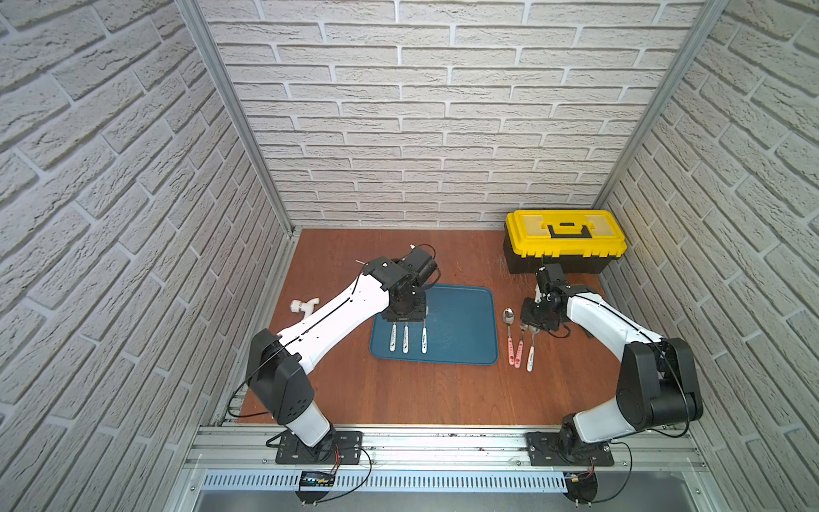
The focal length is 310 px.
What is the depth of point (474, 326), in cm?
96.3
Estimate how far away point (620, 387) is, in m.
0.489
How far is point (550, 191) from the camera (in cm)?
112.9
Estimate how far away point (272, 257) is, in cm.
116.0
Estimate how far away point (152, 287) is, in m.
0.628
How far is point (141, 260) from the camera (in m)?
0.600
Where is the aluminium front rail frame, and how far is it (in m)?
(390, 462), 0.745 m
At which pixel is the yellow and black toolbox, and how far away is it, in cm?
(535, 242), 97.7 cm
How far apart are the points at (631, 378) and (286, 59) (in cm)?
102.3
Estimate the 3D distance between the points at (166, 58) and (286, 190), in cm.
50.4
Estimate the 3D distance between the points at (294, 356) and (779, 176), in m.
0.906
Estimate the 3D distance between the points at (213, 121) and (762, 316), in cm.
132.3
